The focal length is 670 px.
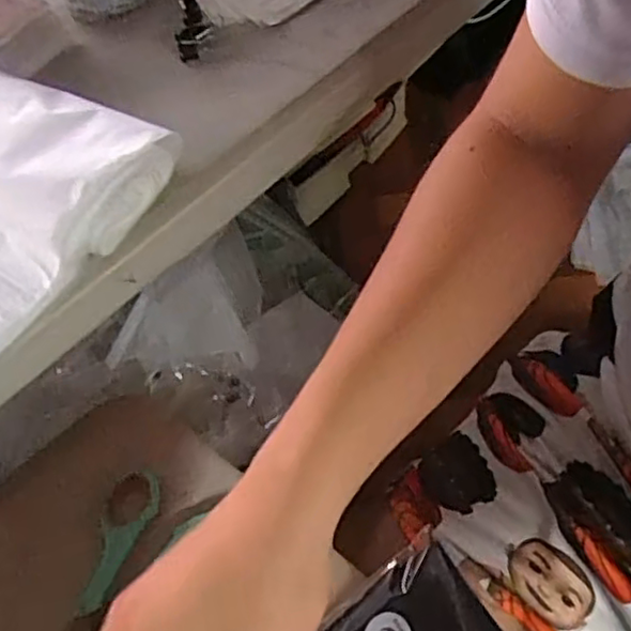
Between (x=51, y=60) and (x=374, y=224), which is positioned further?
(x=374, y=224)

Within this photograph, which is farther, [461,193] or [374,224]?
[374,224]

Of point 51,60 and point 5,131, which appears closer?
point 5,131

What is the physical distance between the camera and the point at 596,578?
17.72 inches

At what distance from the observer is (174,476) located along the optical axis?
40.1cm

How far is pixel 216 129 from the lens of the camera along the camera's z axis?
1.335 ft

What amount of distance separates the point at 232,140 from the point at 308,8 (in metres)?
0.13

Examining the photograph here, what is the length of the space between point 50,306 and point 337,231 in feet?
3.18

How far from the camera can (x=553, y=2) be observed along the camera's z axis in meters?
0.26

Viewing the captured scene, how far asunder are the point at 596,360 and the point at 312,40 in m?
0.32

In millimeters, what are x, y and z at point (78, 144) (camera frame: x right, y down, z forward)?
(-129, -94, 375)

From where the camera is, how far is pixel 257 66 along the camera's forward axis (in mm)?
435

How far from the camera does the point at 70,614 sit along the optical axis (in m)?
0.36

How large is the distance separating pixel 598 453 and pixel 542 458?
3.8 centimetres

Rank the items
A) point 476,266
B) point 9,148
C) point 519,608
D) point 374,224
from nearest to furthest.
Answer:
point 476,266
point 9,148
point 519,608
point 374,224

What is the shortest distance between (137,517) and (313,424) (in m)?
0.16

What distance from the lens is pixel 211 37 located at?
0.44 m

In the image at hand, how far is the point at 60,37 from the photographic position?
438mm

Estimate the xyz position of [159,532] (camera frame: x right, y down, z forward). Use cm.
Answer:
(-8.2, 11.5, 38.1)

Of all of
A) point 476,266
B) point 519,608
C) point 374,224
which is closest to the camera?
point 476,266

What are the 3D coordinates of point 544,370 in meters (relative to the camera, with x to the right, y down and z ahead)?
(0.175, 0.041, 0.503)

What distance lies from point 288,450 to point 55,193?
0.621 feet

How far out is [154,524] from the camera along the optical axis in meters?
0.38
